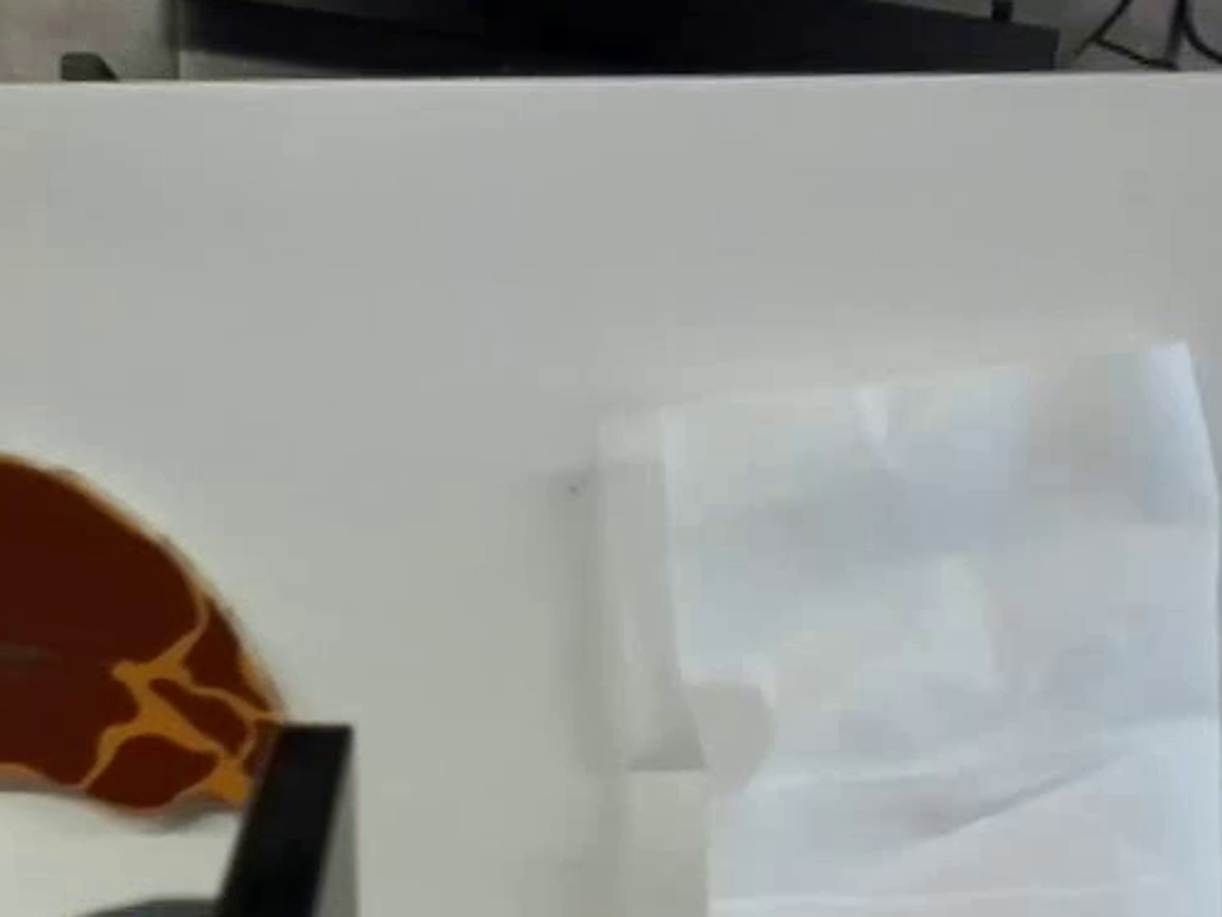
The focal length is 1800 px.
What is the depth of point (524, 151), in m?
0.360
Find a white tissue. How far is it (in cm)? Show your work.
Position in the image: (910, 561)
Opposite edges: (625, 791), (1219, 757)
Span in the image = sqrt((1219 - 625)^2 + (791 - 757)^2) = 595 px
Actual span: about 12.3 cm
Distance from the camera = focal length * actual span / span in the image = 1800 * 12.3 / 595 = 37.2 cm
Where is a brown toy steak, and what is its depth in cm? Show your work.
Position in the image: (92, 689)
Opposite edges: (69, 787), (121, 512)
Span in the image = sqrt((121 - 69)^2 + (787 - 512)^2) = 280 px
Actual span: about 5.6 cm
Distance from the camera = focal length * actual span / span in the image = 1800 * 5.6 / 280 = 36.0 cm
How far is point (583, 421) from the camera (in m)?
0.365
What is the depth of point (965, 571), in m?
0.369
